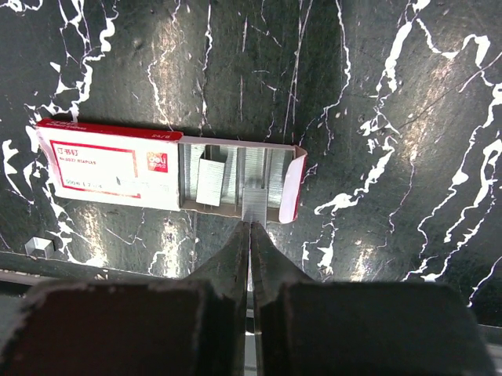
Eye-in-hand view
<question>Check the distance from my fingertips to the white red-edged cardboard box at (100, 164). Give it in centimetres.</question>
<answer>The fingertips are 8.0 centimetres from the white red-edged cardboard box.</answer>
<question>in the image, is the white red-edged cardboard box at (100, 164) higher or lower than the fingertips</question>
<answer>The white red-edged cardboard box at (100, 164) is higher in the image.</answer>
